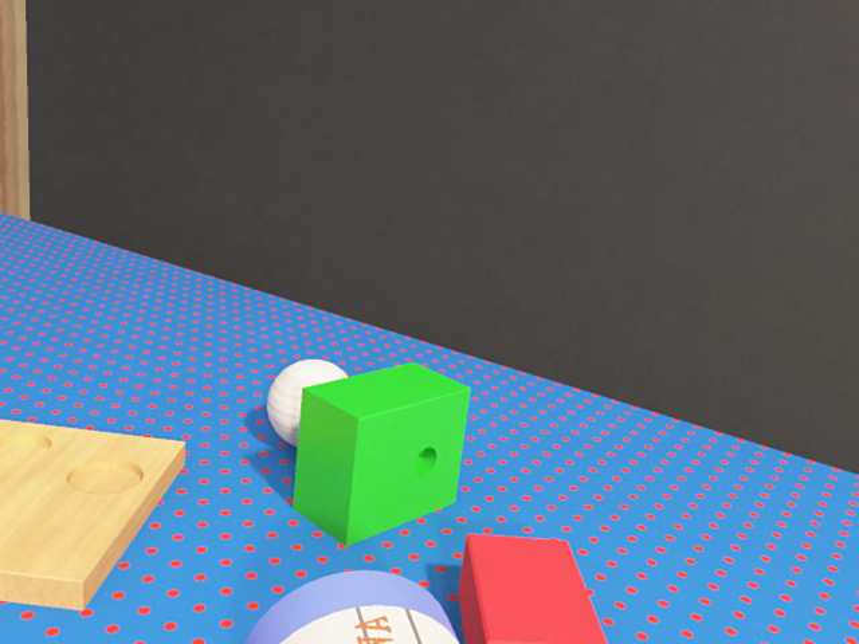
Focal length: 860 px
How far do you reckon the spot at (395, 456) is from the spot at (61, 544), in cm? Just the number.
12.4

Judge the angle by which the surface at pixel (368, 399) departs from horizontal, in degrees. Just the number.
0

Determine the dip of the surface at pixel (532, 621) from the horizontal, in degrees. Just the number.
0

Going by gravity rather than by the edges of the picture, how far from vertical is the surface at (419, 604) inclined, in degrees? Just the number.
61

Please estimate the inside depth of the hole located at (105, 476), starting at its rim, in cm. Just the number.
0.4

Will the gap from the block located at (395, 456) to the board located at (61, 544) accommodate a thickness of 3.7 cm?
Yep.

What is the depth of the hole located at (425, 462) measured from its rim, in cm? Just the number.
0.7

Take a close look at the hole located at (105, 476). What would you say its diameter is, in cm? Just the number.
2.9

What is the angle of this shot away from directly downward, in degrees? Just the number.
73

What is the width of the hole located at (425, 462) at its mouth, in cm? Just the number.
1.3

